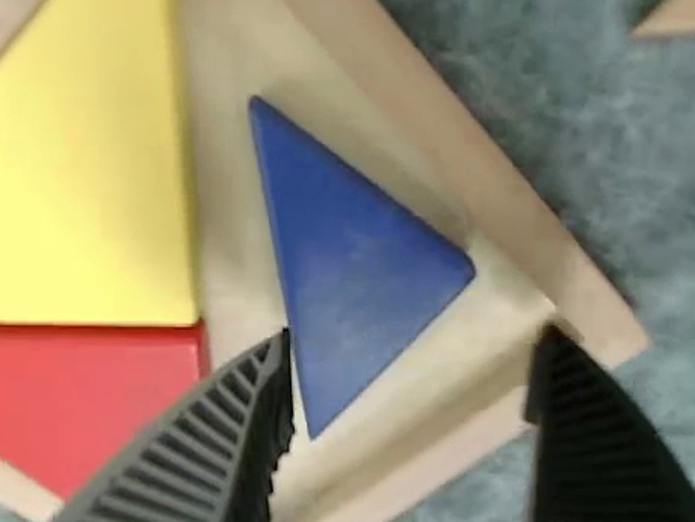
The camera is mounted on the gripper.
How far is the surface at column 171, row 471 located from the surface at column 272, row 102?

The distance is about 4.9 cm.

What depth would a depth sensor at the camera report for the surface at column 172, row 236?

About 10.0 cm.

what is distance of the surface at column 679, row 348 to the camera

10.9 cm from the camera.

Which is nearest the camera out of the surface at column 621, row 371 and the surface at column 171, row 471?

The closer one is the surface at column 171, row 471.

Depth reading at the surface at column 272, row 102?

I'd say 9.2 cm.

